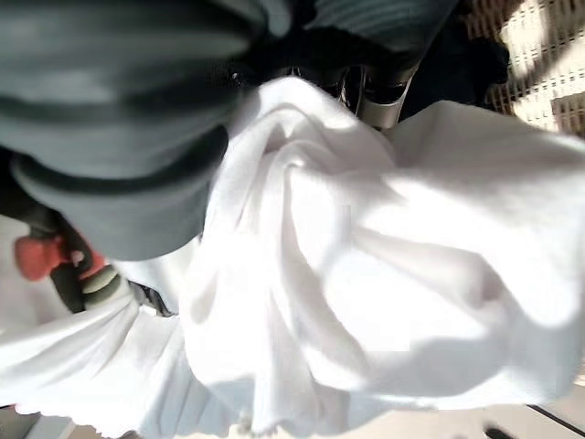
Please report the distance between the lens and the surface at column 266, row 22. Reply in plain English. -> I'd estimate 7.3 cm.
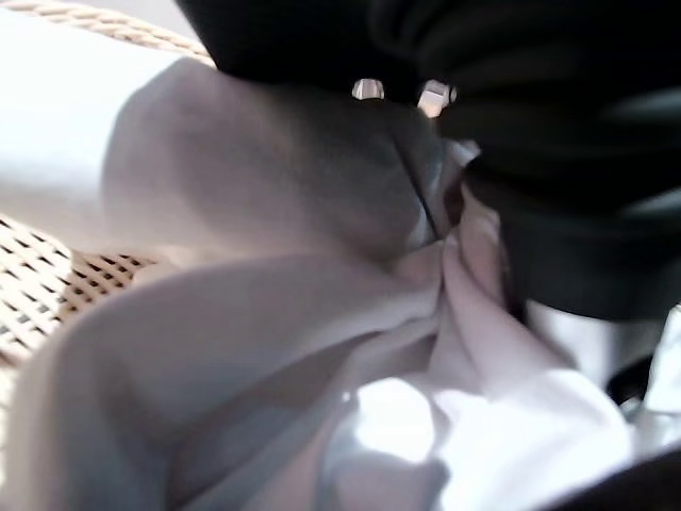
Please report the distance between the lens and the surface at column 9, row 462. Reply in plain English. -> I'd estimate 7.0 cm.
